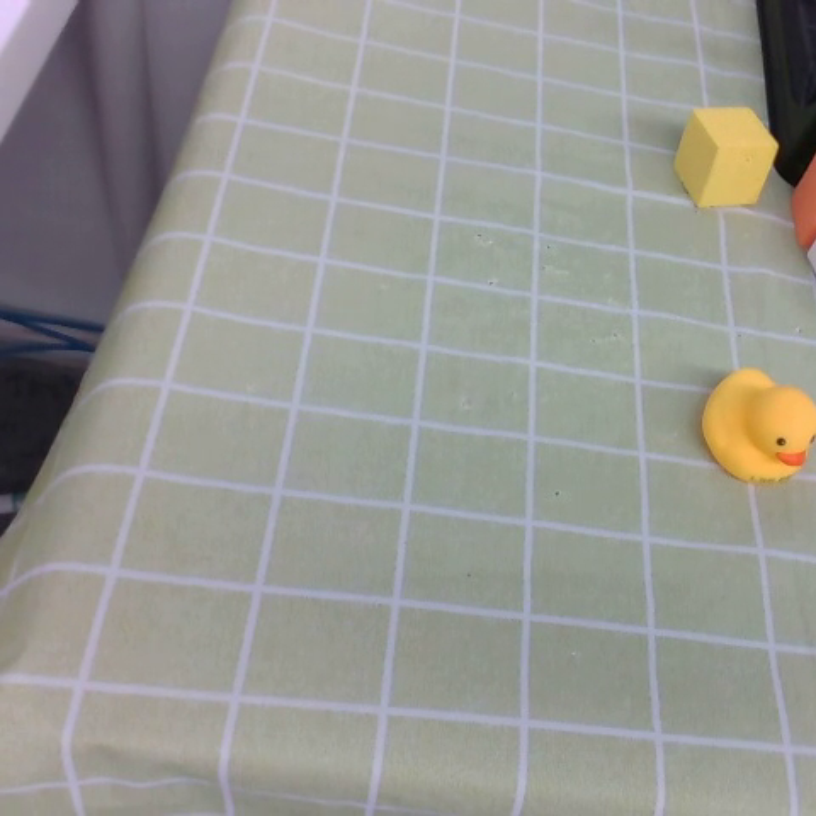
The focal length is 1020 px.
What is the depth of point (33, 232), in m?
1.001
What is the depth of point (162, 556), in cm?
35.6
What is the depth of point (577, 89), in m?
0.565
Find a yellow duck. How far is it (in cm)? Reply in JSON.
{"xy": [760, 425], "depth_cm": 41.3}
